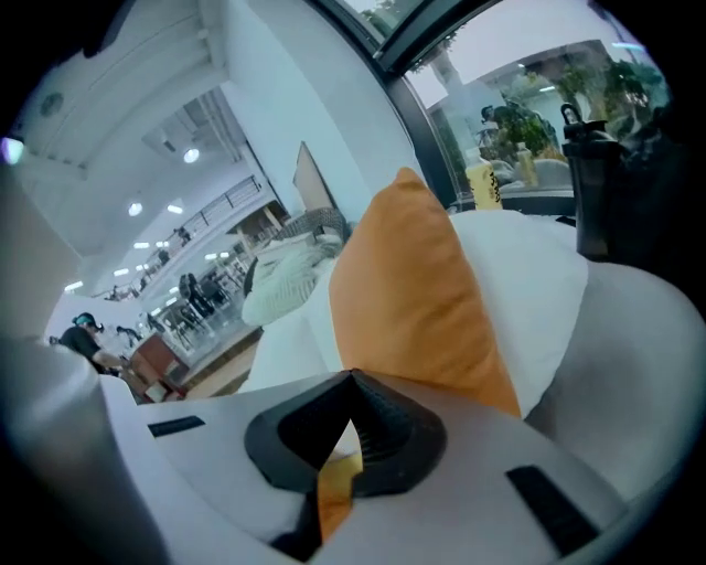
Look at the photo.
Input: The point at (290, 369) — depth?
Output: Approximately 32.6 cm.
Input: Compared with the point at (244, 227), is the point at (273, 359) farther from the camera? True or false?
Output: False
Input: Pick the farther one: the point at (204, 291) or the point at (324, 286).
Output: I'd go with the point at (204, 291).
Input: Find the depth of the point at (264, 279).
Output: 57.2 cm, roughly.
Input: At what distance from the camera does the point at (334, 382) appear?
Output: It's roughly 9.0 cm from the lens.
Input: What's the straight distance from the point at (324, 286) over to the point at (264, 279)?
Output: Approximately 36.4 cm.
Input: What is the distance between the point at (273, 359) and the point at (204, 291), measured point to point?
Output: It comes to 487.9 cm.
